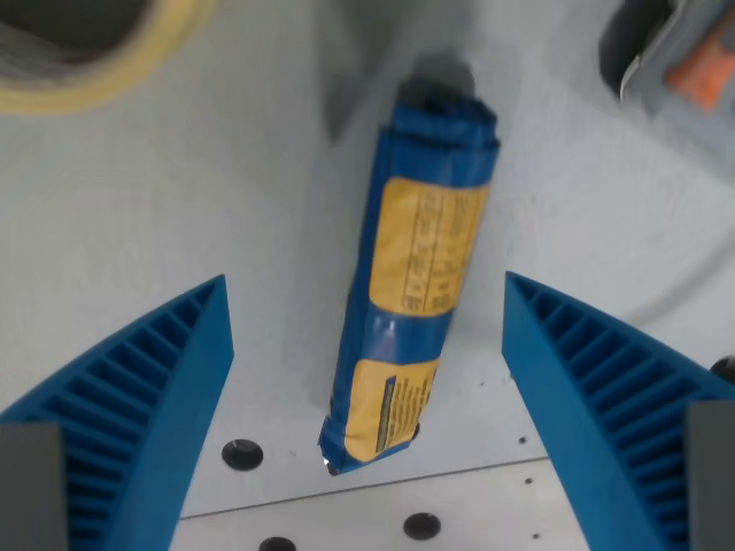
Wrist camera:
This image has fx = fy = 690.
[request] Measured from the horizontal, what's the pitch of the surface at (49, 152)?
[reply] About 0 degrees
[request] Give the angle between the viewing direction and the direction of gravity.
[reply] About 28 degrees
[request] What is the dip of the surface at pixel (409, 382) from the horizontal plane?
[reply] About 13 degrees
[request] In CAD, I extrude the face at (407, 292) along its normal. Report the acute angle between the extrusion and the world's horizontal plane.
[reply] About 81 degrees
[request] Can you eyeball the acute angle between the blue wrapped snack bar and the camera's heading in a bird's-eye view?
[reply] About 13 degrees
